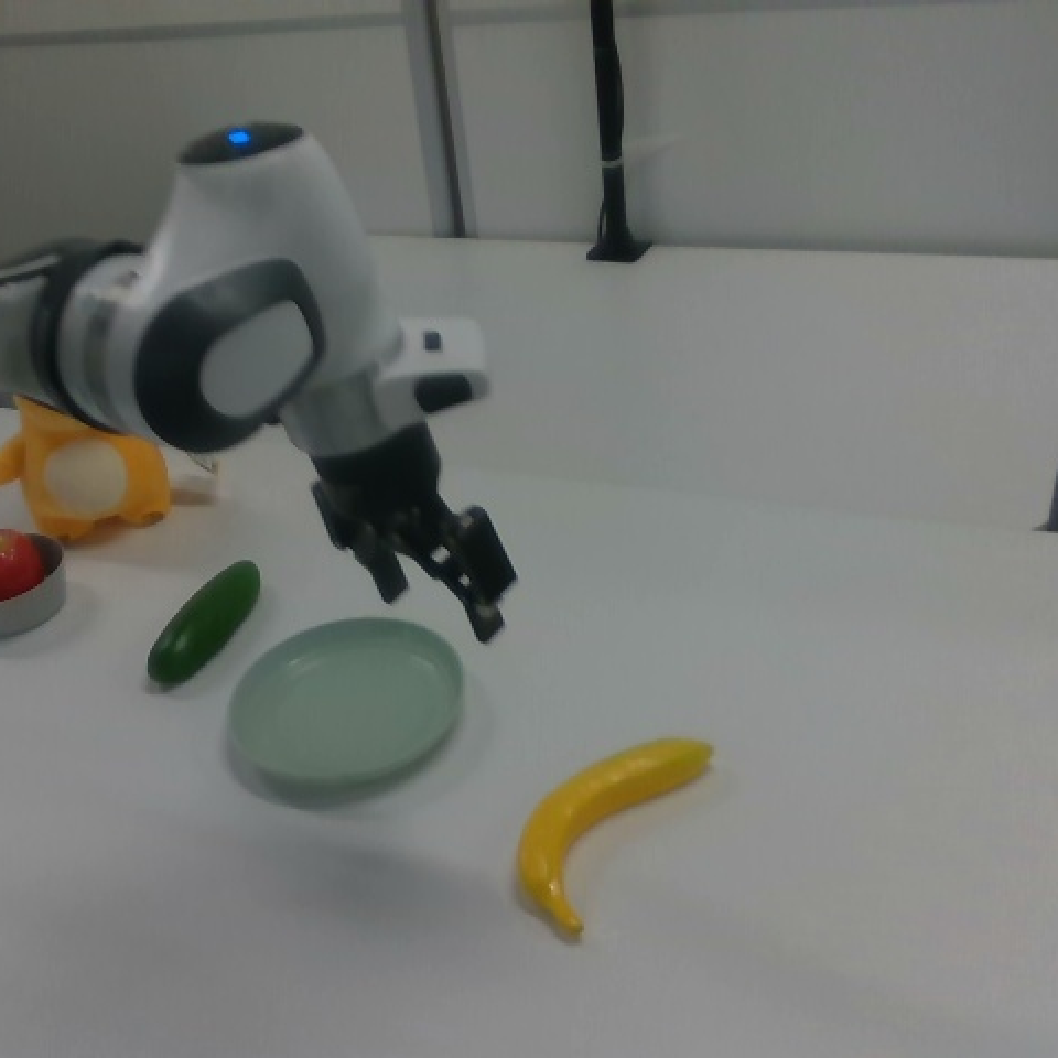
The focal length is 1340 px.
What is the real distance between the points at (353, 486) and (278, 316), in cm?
14.6
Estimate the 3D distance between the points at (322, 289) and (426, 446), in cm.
13.5
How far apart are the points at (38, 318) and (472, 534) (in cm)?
27.5
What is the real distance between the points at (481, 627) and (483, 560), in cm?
6.5
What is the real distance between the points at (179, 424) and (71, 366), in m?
0.072
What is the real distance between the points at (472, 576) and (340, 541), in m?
0.132
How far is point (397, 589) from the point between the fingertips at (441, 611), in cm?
4.4
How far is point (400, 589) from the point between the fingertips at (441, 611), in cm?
4.4
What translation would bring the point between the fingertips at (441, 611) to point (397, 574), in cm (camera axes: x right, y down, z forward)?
-3.0, -2.4, 2.5
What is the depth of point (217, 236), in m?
0.669
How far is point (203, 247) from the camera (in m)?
0.666
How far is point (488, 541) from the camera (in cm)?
80.8
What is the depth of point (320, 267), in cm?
70.3
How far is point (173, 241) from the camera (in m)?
0.671
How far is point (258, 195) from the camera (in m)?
0.673
